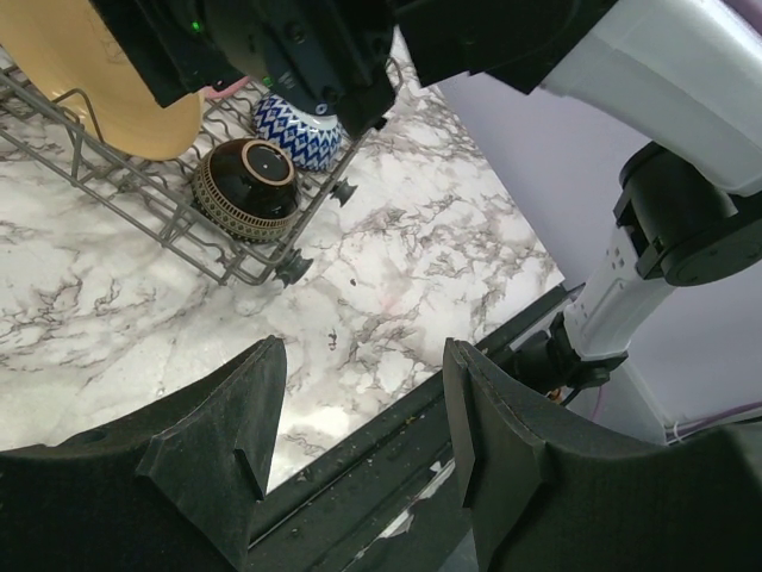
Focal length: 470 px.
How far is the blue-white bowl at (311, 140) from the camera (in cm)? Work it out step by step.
True span ≈ 10.6 cm
Opposite edges: (253, 118), (339, 150)
Apparent span = √((339 − 253)² + (150 − 118)²) = 92 px
Depth = focal length × true span ÷ apparent span = 470 × 10.6 ÷ 92 = 54.2 cm
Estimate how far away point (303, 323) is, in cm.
47.9
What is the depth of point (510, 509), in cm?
7.7
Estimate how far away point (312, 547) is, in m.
0.386
